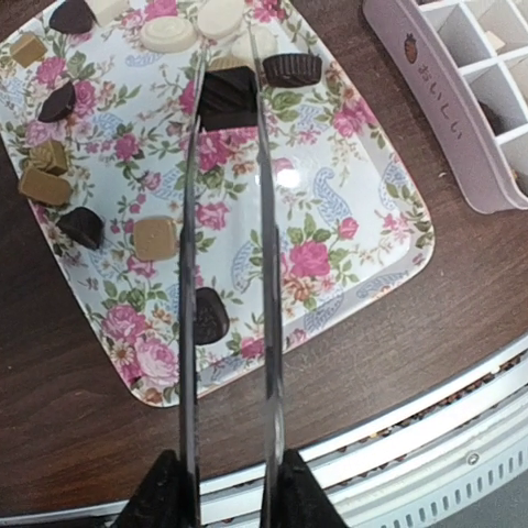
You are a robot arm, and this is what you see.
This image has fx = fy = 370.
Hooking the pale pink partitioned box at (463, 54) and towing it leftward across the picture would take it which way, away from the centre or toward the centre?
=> toward the centre
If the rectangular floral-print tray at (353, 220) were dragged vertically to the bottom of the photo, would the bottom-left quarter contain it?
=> no
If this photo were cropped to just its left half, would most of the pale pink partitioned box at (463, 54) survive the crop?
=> no
